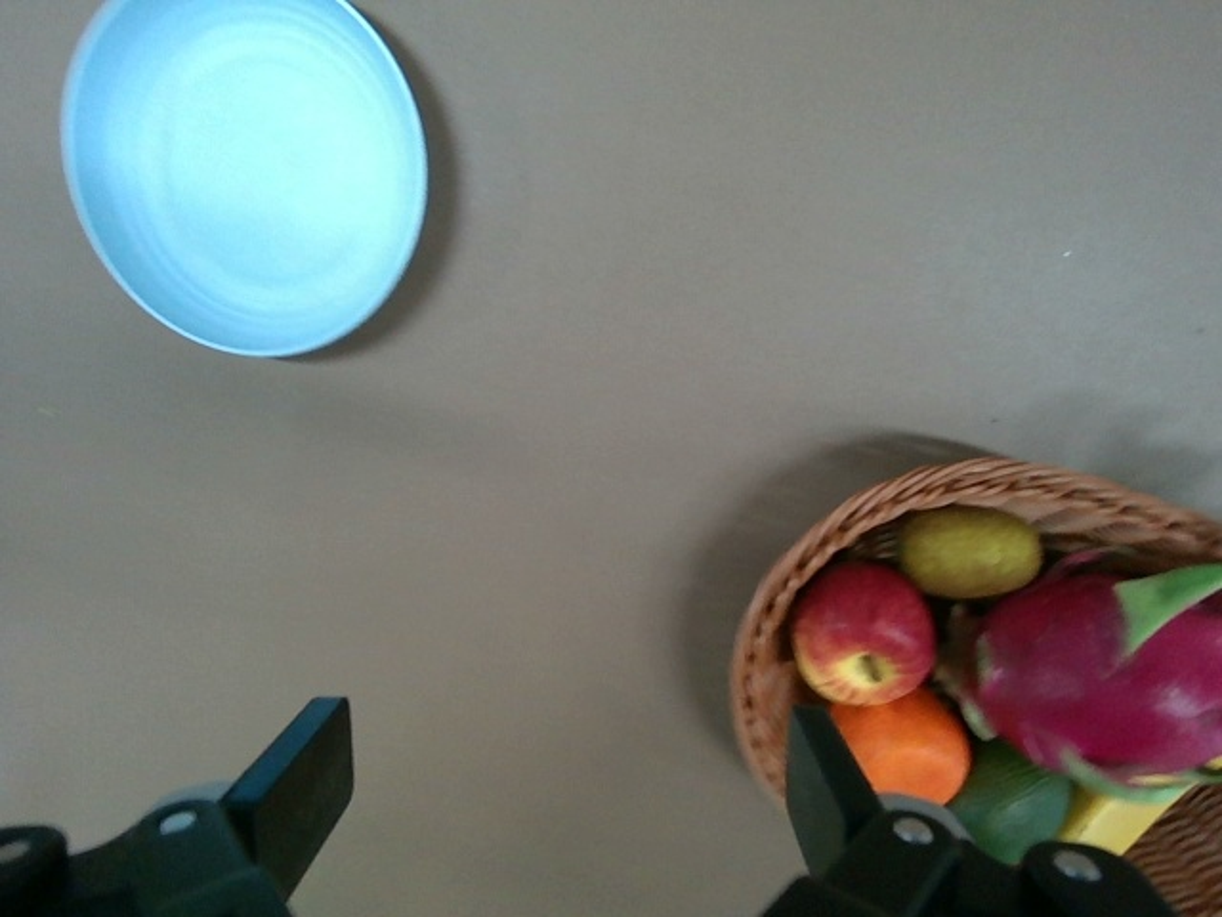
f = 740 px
Looking at the apple, how wide is it?
Answer:
approx. 0.071 metres
Length of the straight line joining the blue plate at column 245, row 172 and the apple at column 862, row 635?
Answer:
approx. 0.409 metres
What depth would a depth sensor at the camera report for the blue plate?
Answer:
approx. 0.405 metres
